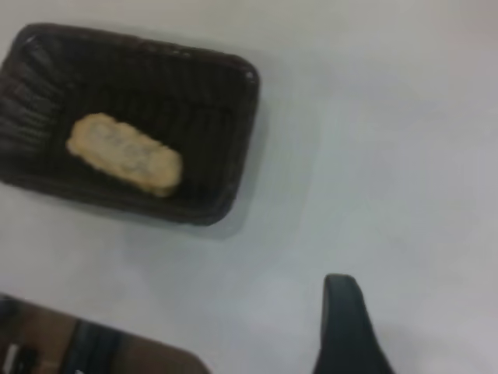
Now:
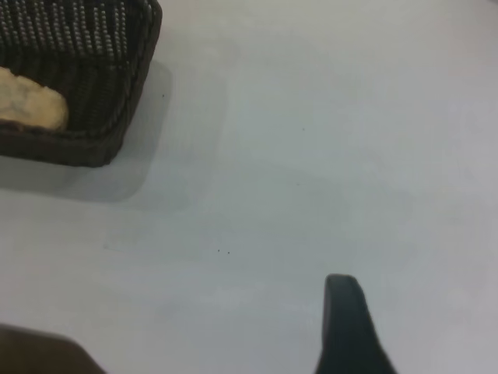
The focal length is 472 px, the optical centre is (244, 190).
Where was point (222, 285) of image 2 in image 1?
[309, 324]
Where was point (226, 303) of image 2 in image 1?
[313, 340]
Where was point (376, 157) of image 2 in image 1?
[463, 203]
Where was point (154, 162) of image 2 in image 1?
[254, 203]
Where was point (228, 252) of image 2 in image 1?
[315, 294]
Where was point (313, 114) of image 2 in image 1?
[404, 153]
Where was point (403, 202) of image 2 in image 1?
[484, 254]
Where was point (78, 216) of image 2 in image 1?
[194, 254]
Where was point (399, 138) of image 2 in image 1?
[491, 182]
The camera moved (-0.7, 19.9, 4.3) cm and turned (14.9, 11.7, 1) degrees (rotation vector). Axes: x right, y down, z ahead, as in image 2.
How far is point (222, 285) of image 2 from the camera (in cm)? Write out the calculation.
Same point in image 1: (309, 324)
Lens distortion: small
Corrected for the turn = (309, 324) rotated by (-14.9, -11.7, -1) degrees = (217, 469)
Disparity in y = 469 - 285 = 184 px
Pixels from centre = 469 - 190 = 279 px
Depth = (focal length · move down - pixels from centre · move ahead) / disparity = (472 · 19.9 - 279 · 4.3) / 184 = (9392.8 - 1199.7) / 184 = 8193.1 / 184 = 44.5 cm
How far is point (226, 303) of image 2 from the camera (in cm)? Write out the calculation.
Same point in image 1: (313, 340)
Lens distortion: small
Corrected for the turn = (313, 340) rotated by (-14.9, -11.7, -1) degrees = (222, 488)
Disparity in y = 488 - 303 = 185 px
Pixels from centre = 488 - 190 = 298 px
Depth = (focal length · move down - pixels from centre · move ahead) / disparity = (472 · 19.9 - 298 · 4.3) / 185 = (9392.8 - 1281.4) / 185 = 8111.4 / 185 = 43.8 cm
